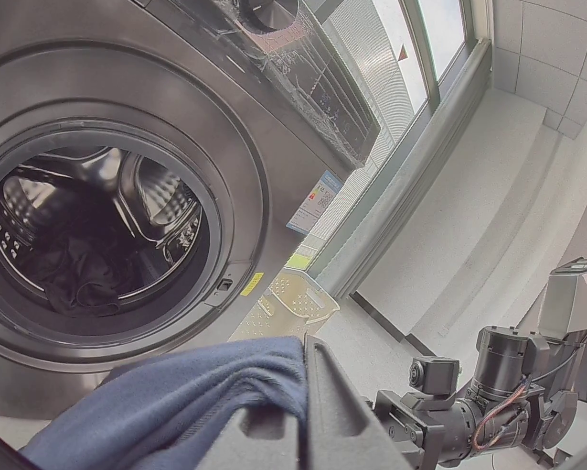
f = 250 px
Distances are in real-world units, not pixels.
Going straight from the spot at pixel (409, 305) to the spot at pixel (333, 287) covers 0.83 meters.
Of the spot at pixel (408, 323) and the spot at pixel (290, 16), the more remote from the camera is the spot at pixel (408, 323).
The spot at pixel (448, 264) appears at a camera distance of 2.09 meters.
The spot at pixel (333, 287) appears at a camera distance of 2.02 meters.
